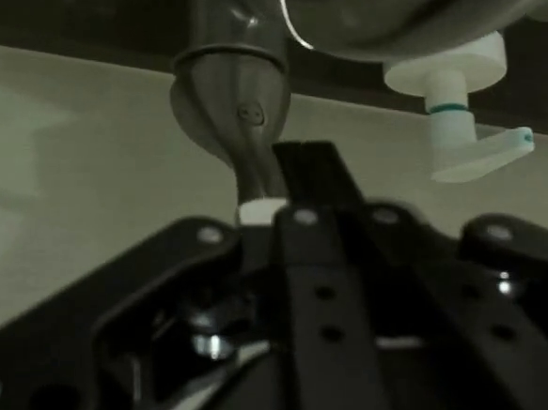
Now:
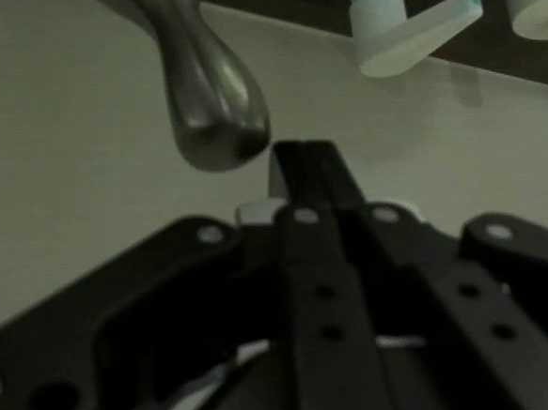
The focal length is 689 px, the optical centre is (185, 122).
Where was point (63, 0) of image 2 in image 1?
hidden
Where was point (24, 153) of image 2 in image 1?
[143, 236]
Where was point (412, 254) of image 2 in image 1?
on the gripper
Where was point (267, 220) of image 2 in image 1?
on the gripper
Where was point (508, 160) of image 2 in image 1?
out of view
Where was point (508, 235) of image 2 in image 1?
on the gripper
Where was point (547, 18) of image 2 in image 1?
out of view
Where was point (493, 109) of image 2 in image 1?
out of view
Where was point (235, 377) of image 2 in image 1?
on the gripper
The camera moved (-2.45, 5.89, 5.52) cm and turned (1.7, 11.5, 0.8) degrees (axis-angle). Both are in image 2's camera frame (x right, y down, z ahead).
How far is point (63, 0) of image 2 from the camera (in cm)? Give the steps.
In image 1: hidden, so can't triangulate
Depth ≈ 32.4 cm
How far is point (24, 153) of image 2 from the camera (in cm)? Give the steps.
In image 1: (143, 236)
Lens distortion: small
Without the rotation = (143, 236) rotated by (-1.7, -11.5, -0.8) degrees = (2, 263)
Parallax in y = 263 − 153 = 110 px
Pixels from centre = 263 − 122 = 141 px
Depth = (focal length × move down − pixels from centre × move ahead) / parallax = (689 × 5.89 − 141 × 5.52) / 110 = (4058.21 − 778.32) / 110 = 3279.89 / 110 = 29.8 cm
